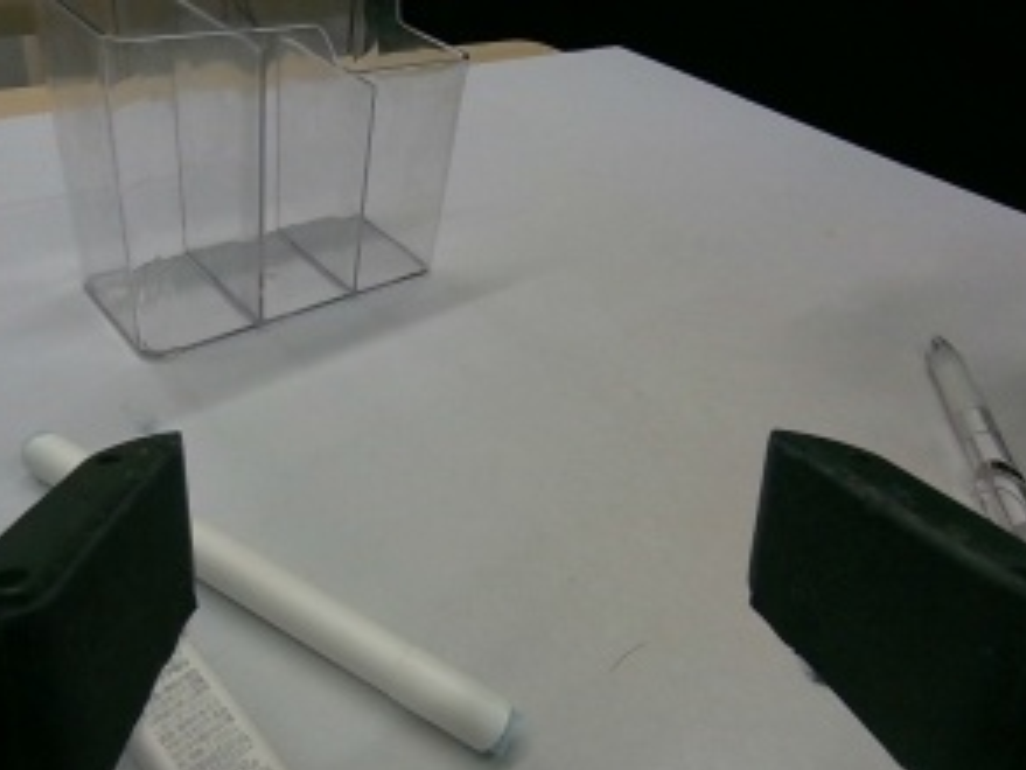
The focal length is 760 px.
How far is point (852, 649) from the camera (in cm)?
7.9
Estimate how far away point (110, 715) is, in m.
0.072
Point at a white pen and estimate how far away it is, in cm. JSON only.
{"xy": [1003, 495], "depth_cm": 24.8}
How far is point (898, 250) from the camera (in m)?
0.401
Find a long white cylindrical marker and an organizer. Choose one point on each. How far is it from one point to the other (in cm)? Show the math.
Long white cylindrical marker: pixel (435, 691), depth ~ 16.7 cm
Organizer: pixel (257, 113), depth ~ 22.1 cm
Difference across the image ~ 15.8 cm
Depth difference = 22.1 - 16.7 = 5.4 cm
Total distance = sqrt(difference across the image**2 + depth difference**2) = sqrt(15.8**2 + 5.4**2) = 16.7 cm
